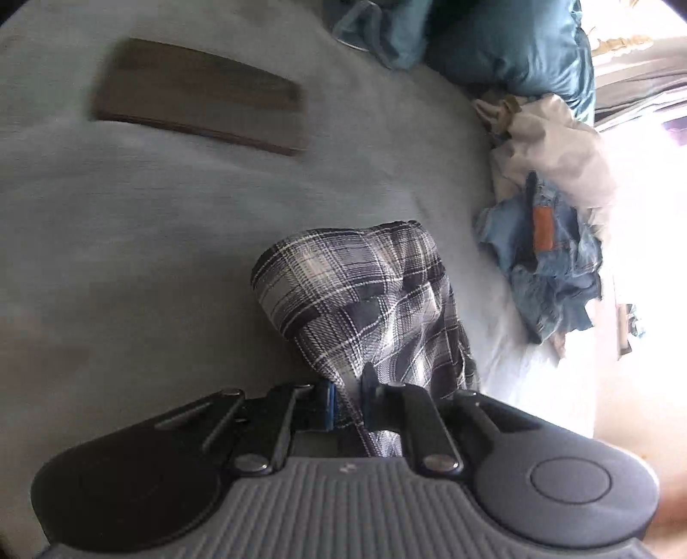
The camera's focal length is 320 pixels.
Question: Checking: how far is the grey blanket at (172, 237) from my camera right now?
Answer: 17.8 centimeters

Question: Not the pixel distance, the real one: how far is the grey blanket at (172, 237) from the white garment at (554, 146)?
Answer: 53.5 centimeters

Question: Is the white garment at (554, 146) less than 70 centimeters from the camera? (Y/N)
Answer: Y

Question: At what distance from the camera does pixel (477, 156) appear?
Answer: 47.5 centimeters

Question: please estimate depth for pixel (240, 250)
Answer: 20.7 centimeters

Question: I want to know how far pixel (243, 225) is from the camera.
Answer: 21.0 centimeters

